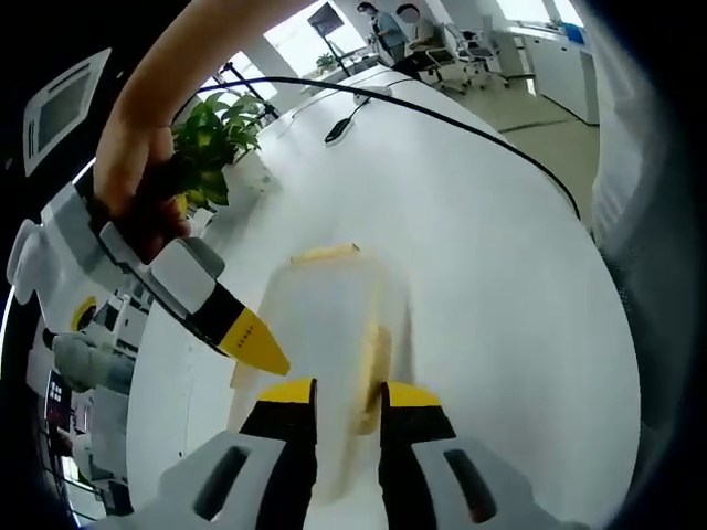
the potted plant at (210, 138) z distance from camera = 36 centimetres
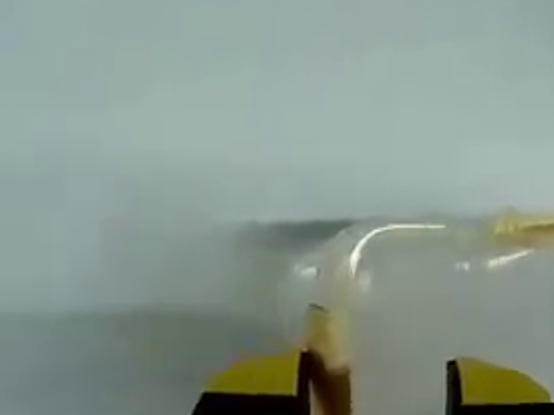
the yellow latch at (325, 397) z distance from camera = 11 centimetres
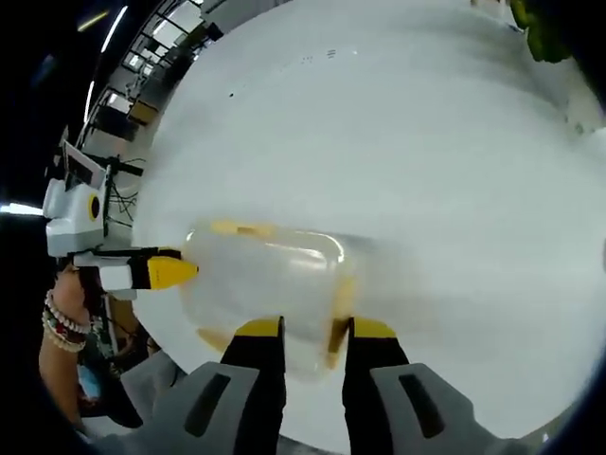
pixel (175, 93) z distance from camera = 55 centimetres
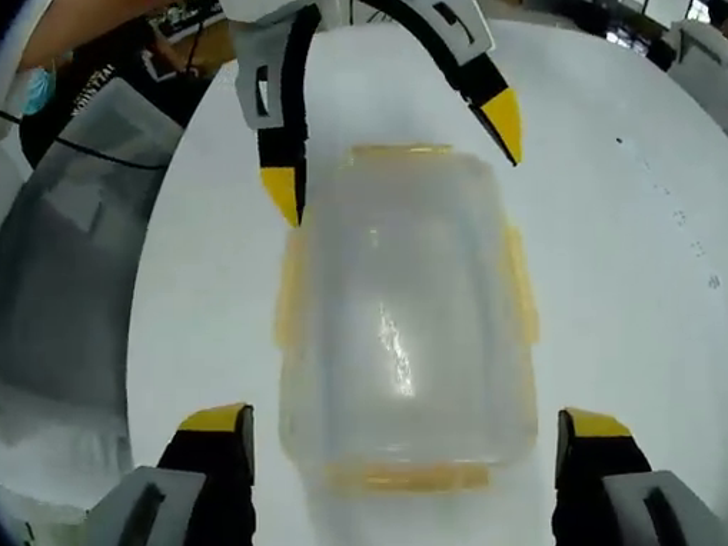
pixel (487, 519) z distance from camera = 13 centimetres
